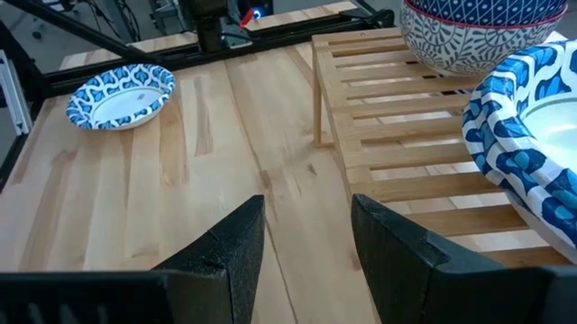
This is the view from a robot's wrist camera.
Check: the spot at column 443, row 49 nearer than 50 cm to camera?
yes
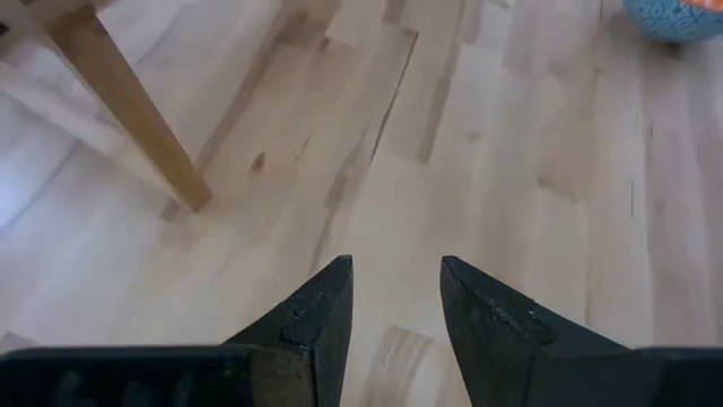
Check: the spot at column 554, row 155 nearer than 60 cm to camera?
yes
